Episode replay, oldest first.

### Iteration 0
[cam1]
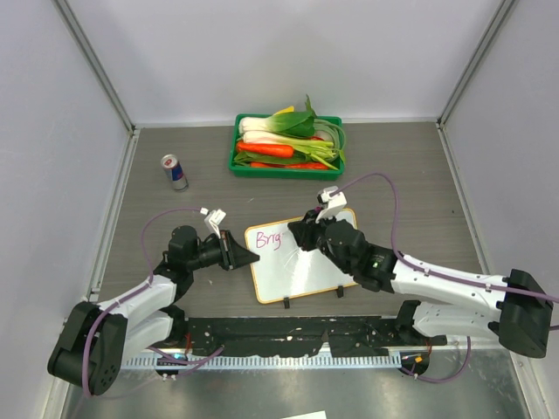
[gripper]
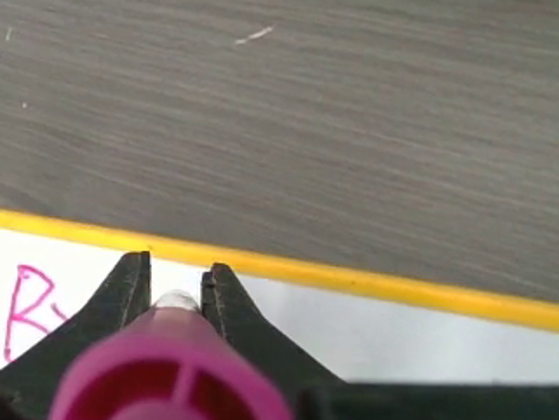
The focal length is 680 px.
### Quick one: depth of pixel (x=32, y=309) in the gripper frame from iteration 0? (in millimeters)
229mm


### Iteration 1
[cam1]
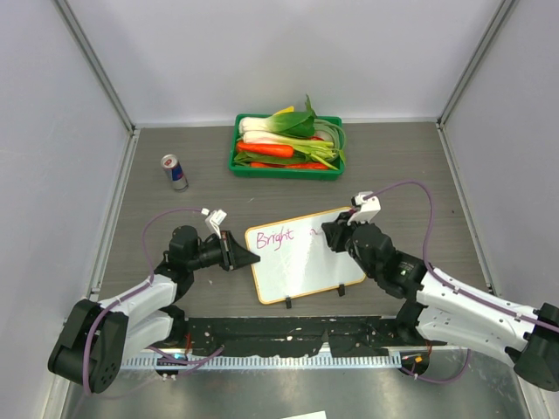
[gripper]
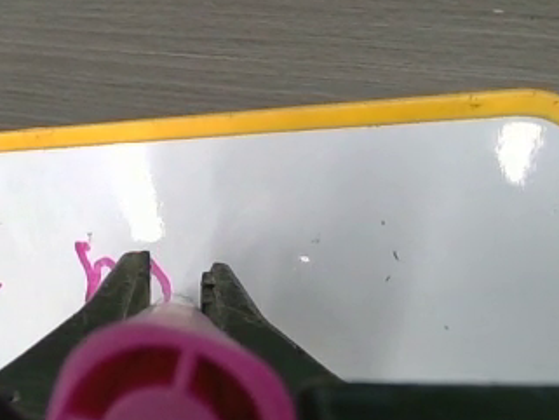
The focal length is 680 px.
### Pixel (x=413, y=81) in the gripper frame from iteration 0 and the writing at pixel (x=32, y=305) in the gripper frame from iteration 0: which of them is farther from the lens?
Pixel (x=413, y=81) in the gripper frame from iteration 0

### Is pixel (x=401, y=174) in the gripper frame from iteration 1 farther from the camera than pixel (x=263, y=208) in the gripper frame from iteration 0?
No

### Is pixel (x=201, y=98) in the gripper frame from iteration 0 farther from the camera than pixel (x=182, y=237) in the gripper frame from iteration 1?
Yes

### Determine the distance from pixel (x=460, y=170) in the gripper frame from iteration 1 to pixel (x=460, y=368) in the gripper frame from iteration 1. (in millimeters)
50mm

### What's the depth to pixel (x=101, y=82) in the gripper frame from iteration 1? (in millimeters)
367mm

